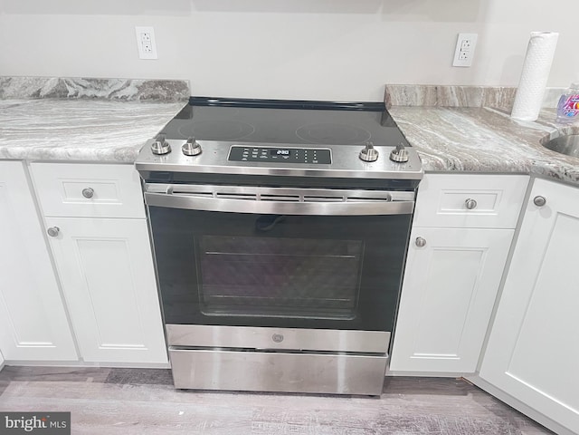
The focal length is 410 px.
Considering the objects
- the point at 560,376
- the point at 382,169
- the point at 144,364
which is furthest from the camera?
the point at 144,364

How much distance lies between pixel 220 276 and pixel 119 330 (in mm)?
456

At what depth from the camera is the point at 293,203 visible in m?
1.11

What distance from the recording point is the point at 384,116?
153 cm

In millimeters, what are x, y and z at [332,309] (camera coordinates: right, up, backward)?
(139, -296, -1322)

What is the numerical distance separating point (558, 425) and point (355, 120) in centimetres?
124

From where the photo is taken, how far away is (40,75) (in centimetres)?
161

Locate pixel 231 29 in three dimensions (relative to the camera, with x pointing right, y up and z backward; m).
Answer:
(-0.22, 0.70, -1.52)

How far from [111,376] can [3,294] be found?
1.62 feet

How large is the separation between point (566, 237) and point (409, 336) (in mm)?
569

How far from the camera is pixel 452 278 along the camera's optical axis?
50.9 inches

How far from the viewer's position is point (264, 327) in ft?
4.43

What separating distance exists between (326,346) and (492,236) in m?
0.63

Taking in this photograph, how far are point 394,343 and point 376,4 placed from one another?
1.20 metres

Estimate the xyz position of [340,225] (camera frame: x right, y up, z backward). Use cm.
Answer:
(14, -2, -115)

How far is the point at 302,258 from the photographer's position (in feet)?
4.02

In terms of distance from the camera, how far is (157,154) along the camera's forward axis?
43.8 inches

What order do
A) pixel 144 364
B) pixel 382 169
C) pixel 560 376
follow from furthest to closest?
pixel 144 364 → pixel 560 376 → pixel 382 169

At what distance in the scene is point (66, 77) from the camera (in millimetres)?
1598

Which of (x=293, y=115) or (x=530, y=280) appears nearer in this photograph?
(x=530, y=280)

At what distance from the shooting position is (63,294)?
1370mm

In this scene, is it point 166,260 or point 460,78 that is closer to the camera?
point 166,260

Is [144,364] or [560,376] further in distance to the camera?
[144,364]
